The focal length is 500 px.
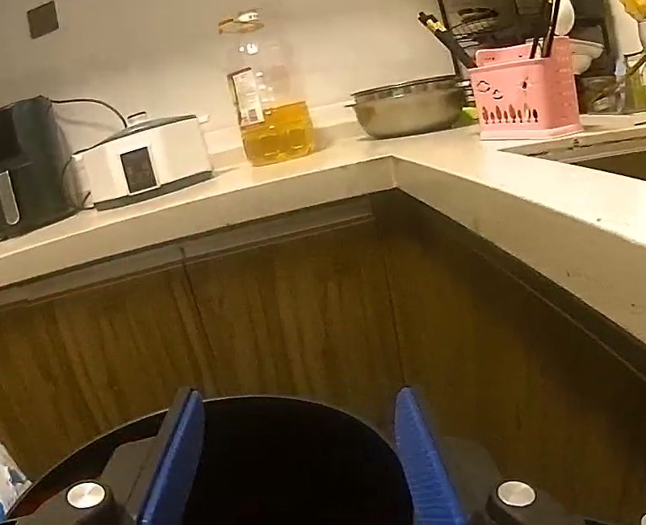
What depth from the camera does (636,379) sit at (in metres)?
0.248

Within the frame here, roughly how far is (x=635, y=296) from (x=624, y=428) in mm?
120

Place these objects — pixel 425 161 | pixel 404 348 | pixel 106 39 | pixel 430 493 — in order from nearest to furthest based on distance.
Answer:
pixel 430 493
pixel 425 161
pixel 404 348
pixel 106 39

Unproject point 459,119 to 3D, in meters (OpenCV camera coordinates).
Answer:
(0.315, -0.327, 1.085)

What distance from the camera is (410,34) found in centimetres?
120.4

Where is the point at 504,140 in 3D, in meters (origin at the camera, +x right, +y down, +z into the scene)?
(0.259, -0.175, 0.665)

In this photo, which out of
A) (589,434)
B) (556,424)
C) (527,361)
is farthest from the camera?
(527,361)

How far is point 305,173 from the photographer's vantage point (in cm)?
70.4

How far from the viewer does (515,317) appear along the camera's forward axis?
1.434ft

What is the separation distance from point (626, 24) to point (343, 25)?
0.695m

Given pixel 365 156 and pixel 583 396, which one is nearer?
pixel 583 396

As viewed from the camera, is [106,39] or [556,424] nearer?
[556,424]

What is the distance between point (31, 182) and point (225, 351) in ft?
2.055

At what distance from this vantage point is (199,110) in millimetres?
1198

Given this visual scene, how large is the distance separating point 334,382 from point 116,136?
0.641m

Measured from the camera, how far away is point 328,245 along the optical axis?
75.6 cm

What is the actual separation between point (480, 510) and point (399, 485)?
17.2 cm

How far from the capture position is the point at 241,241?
2.435ft

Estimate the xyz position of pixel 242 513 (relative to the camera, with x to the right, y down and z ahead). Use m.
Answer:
(-0.056, 0.179, 0.321)

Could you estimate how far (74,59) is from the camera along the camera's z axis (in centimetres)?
113.1

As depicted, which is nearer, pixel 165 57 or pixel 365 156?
pixel 365 156

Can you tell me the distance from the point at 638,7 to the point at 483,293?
61.5cm

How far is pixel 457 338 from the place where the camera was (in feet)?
2.159
